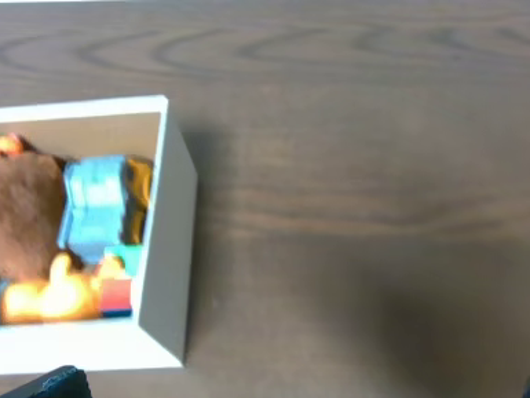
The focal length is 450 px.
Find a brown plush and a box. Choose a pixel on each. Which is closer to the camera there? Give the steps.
Brown plush: at (6, 212), depth ~ 31.8 cm
Box: at (119, 126), depth ~ 35.5 cm
Depths: 31.8 < 35.5
Closer: brown plush
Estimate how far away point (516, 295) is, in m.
0.359
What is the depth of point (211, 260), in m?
0.389
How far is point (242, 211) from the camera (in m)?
0.412
